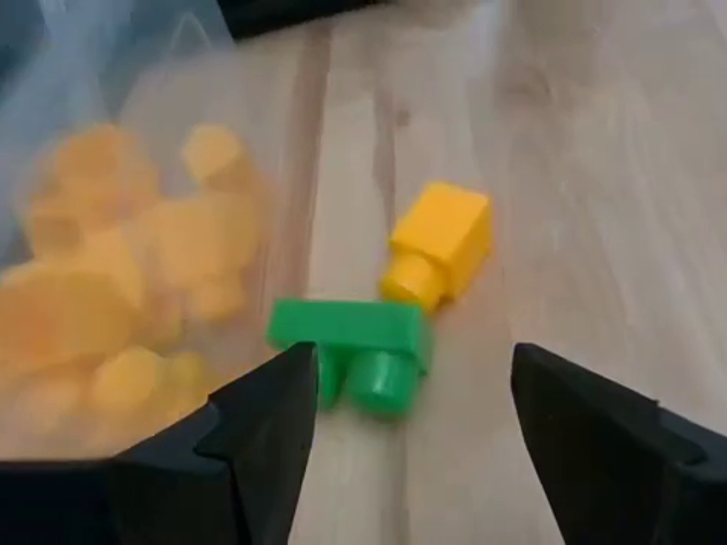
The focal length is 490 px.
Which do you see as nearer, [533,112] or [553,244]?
[553,244]

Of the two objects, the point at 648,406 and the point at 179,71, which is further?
the point at 179,71

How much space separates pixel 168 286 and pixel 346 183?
112 millimetres

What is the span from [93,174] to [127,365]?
0.500 ft

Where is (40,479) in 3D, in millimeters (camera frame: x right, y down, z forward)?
(-23, 15, 35)

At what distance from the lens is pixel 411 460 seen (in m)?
0.187

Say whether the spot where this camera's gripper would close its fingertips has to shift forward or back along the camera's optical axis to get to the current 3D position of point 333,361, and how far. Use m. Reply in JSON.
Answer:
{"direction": "forward", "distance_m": 0.087}

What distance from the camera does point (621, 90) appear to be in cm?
26.7

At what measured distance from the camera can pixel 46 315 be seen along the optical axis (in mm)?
184

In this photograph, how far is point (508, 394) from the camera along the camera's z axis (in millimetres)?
191

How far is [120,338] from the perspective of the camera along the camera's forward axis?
20.3 cm

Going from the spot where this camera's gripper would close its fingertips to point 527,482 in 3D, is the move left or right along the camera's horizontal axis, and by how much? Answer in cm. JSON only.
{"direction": "right", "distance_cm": 4.5}

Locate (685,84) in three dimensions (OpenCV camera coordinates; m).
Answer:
(0.171, -0.100, 0.256)

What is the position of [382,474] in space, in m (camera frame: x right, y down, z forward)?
(0.007, 0.077, 0.187)

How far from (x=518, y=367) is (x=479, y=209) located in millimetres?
118

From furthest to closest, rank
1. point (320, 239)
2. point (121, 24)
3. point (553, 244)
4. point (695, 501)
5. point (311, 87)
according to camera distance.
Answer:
point (121, 24) > point (311, 87) > point (320, 239) > point (553, 244) > point (695, 501)

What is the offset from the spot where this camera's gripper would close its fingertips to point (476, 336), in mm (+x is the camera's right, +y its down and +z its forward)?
(35, 8, 99)

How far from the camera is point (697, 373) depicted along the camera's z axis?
6.92 inches

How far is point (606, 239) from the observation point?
21.7cm

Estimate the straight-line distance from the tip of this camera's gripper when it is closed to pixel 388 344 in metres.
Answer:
0.075

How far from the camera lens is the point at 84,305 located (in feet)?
0.636

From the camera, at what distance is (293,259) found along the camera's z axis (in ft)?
0.860

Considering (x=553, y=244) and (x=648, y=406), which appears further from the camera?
(x=553, y=244)

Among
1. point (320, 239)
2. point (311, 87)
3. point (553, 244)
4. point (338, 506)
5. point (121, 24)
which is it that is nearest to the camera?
point (338, 506)

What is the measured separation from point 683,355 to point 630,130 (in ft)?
0.410

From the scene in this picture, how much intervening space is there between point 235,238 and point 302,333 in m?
0.079
